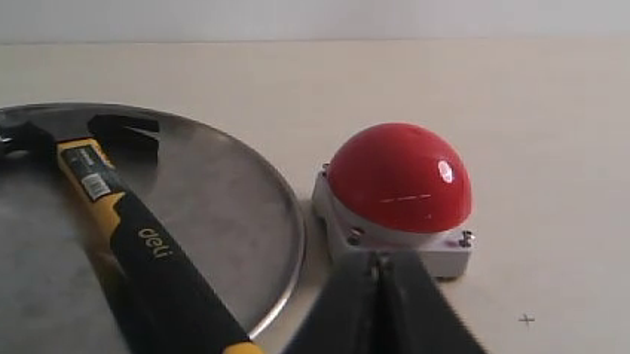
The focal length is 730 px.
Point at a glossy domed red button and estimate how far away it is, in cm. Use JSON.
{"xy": [395, 173], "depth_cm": 43.9}
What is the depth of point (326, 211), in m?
0.454
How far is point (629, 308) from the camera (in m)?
0.457
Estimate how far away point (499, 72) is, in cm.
74.8
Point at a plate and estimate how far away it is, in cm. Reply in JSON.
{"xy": [17, 329], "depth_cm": 35.6}
